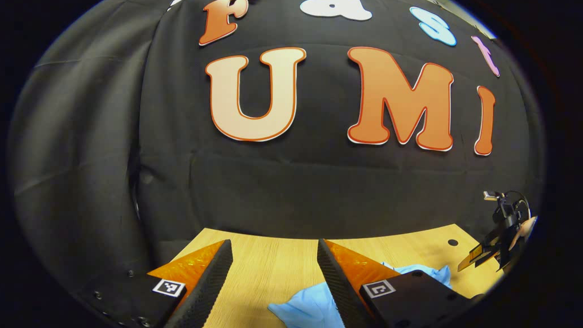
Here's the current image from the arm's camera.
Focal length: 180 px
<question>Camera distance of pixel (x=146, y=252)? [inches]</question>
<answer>16.1</answer>
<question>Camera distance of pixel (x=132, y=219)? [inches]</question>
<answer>15.0</answer>
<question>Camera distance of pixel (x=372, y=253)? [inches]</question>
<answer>17.4</answer>
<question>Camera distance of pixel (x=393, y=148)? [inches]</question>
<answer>16.9</answer>
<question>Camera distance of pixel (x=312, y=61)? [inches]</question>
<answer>16.3</answer>
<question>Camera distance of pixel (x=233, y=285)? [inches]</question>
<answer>13.9</answer>
